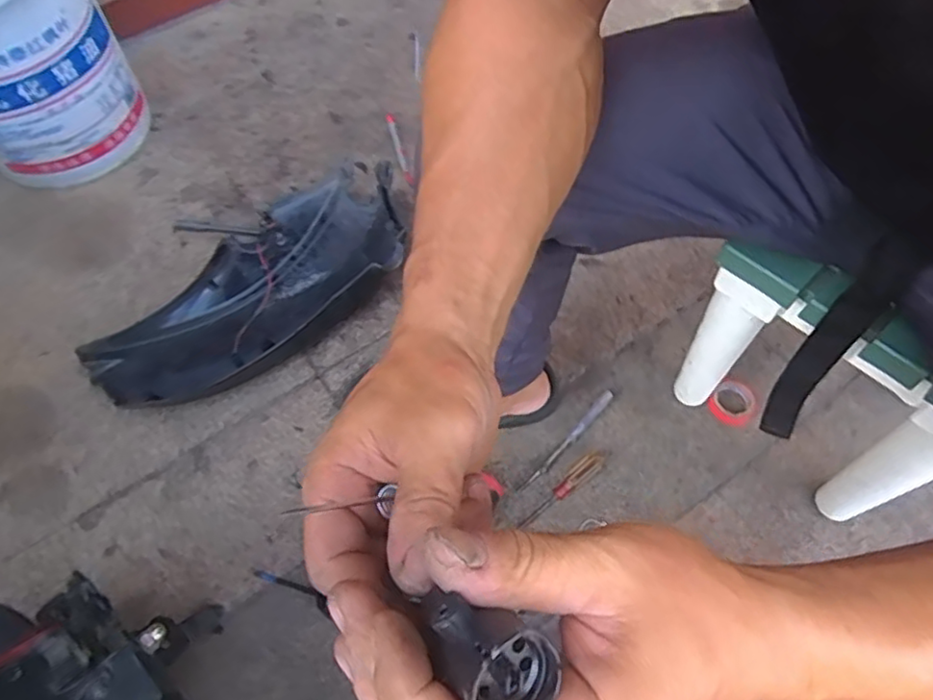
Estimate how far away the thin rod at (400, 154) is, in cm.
102.7
